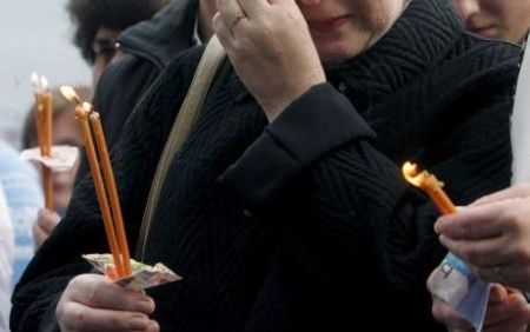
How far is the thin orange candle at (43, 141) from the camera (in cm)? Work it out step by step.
Endpoints: (40, 75), (51, 210)
True size ~ 23.6 cm
Apparent size = sqrt((51 - 40)**2 + (210 - 75)**2) = 135 px
Focal length ~ 3100 px
Distance from the camera = focal length * true size / apparent size = 3100 * 23.6 / 135 = 541.9 cm
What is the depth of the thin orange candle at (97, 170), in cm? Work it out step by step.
Endpoints: (72, 86), (121, 278)
True size ~ 24.7 cm
Apparent size = sqrt((121 - 72)**2 + (278 - 86)**2) = 198 px
Distance from the camera = focal length * true size / apparent size = 3100 * 24.7 / 198 = 386.7 cm
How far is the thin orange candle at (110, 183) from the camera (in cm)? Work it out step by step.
Endpoints: (95, 111), (126, 276)
True size ~ 20.9 cm
Apparent size = sqrt((126 - 95)**2 + (276 - 111)**2) = 168 px
Distance from the camera = focal length * true size / apparent size = 3100 * 20.9 / 168 = 385.7 cm
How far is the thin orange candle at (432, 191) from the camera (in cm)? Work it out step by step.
Endpoints: (404, 162), (456, 211)
True size ~ 7.6 cm
Apparent size = sqrt((456 - 404)**2 + (211 - 162)**2) = 71 px
Distance from the camera = focal length * true size / apparent size = 3100 * 7.6 / 71 = 331.8 cm
